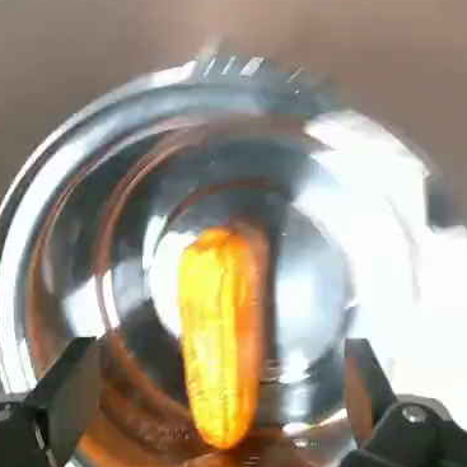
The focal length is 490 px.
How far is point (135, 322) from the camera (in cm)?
33.2
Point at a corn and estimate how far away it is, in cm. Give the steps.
Pixel: (219, 335)
Opposite edges: (221, 227), (221, 448)
Apparent size = 448 - 227 = 221 px
Actual size ≈ 12.7 cm
Distance = focal length * actual size / apparent size = 490 * 12.7 / 221 = 28.2 cm
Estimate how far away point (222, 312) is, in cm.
27.0
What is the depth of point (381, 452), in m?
0.084
